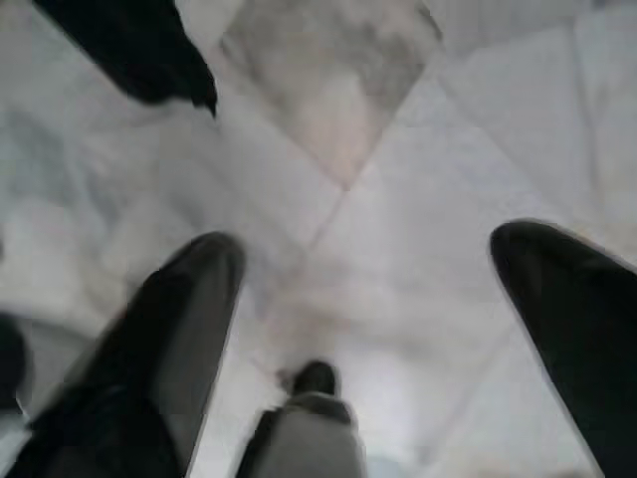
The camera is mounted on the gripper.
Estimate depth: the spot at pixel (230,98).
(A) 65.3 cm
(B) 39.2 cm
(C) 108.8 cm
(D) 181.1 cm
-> A
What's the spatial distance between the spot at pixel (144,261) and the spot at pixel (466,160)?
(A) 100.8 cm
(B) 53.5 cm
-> B
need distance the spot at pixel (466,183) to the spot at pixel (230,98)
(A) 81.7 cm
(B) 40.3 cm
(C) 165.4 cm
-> B
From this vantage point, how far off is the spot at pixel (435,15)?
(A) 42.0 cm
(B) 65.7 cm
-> B
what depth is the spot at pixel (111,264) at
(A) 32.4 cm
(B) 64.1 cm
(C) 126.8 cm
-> B
